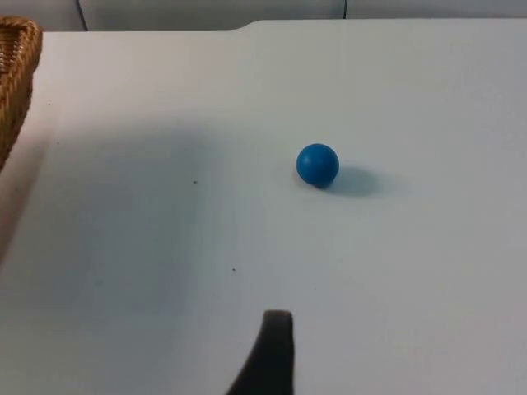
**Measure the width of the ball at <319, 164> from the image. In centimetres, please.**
Around 4.4 cm.

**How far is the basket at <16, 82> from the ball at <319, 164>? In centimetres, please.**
Around 28.5 cm.

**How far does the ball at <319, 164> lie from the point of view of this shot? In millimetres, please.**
Around 500 mm.

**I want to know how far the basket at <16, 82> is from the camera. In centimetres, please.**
Around 44.1 cm.

